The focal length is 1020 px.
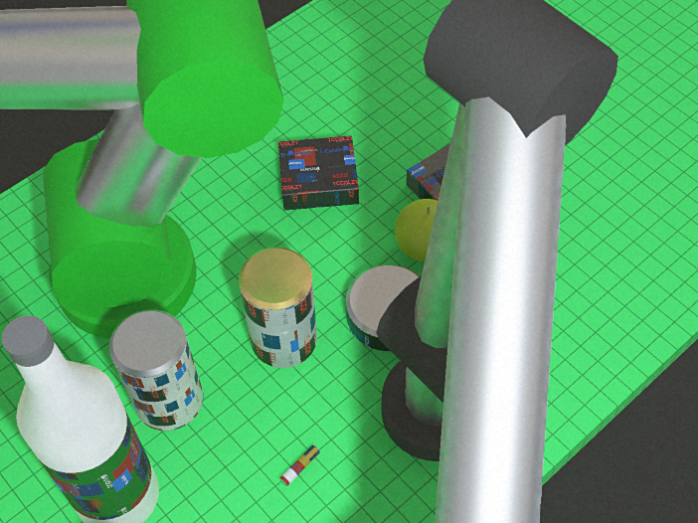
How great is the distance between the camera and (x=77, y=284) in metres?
0.942

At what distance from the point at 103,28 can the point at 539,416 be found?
466 millimetres

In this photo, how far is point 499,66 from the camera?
57.5cm

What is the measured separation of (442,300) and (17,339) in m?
0.303

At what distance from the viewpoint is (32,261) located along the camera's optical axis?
3.517ft

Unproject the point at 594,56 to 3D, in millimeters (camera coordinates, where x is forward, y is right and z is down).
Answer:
(566, 136, -114)

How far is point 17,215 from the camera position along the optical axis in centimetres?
110.4

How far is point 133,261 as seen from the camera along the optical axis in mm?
931

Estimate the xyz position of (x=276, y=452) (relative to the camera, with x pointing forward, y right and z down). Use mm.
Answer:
(952, -67, 179)

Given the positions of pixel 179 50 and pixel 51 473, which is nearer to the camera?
pixel 179 50

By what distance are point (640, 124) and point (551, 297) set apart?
641 mm

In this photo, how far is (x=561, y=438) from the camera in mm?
956

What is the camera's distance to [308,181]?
1088 millimetres

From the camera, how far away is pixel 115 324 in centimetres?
99.3

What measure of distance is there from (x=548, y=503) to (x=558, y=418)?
854mm

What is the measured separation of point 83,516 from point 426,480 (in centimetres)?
30.6

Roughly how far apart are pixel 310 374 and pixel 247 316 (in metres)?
0.097

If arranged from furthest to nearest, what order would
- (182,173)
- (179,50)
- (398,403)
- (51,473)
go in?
(398,403)
(182,173)
(51,473)
(179,50)

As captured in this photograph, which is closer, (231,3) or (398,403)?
(231,3)

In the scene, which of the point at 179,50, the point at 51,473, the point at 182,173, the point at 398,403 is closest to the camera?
the point at 179,50

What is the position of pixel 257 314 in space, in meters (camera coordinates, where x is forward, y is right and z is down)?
(0.916, -0.083, 0.048)

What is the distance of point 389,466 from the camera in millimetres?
943
